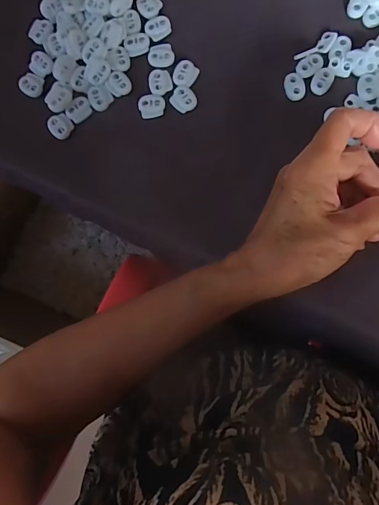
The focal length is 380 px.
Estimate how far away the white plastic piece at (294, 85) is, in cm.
30.8
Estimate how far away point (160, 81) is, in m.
0.319
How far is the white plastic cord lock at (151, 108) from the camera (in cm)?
32.1
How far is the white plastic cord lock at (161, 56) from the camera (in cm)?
32.3
